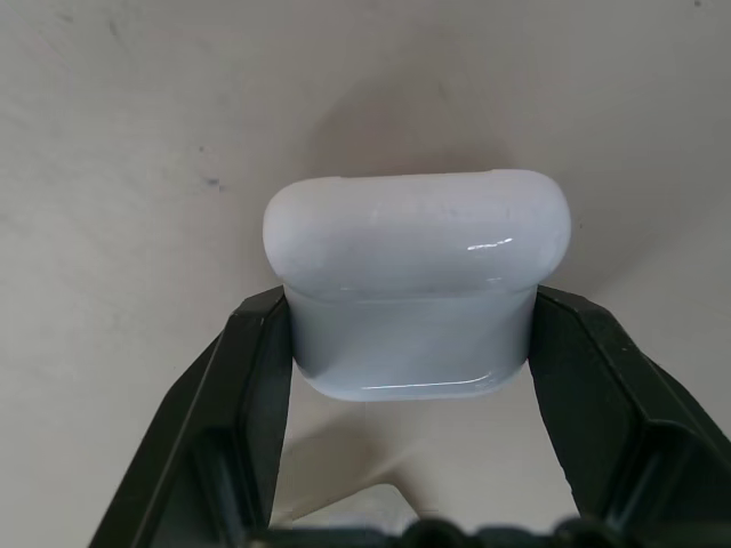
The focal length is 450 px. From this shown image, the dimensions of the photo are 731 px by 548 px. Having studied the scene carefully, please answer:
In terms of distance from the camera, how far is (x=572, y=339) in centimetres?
7.7

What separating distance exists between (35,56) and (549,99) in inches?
3.65

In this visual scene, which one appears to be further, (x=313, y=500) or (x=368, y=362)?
(x=313, y=500)

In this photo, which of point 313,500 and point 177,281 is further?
point 313,500

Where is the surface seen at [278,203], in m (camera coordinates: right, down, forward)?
(-0.014, -0.013, 0.076)

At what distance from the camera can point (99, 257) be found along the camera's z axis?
0.10 metres

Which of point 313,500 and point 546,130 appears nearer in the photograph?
point 546,130

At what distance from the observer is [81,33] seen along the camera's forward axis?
7.7 centimetres

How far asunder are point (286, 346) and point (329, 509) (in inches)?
2.63

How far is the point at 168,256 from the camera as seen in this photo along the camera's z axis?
3.78 inches

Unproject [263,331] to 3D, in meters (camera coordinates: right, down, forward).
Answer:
(-0.018, 0.009, 0.079)

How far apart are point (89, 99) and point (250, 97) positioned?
30mm

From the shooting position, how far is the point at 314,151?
0.281 feet

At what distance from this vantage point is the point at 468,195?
74mm

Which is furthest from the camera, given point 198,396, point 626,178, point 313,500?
point 313,500

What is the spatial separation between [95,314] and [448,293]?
81 mm

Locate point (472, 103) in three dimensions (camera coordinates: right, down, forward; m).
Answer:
(0.020, -0.032, 0.082)

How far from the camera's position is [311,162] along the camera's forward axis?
3.41 inches

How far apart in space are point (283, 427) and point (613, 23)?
0.315 feet

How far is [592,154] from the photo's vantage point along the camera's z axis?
85mm

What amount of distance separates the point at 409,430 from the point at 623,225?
0.07 m

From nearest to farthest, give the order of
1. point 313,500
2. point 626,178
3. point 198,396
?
point 198,396
point 626,178
point 313,500

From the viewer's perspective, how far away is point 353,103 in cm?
8.3
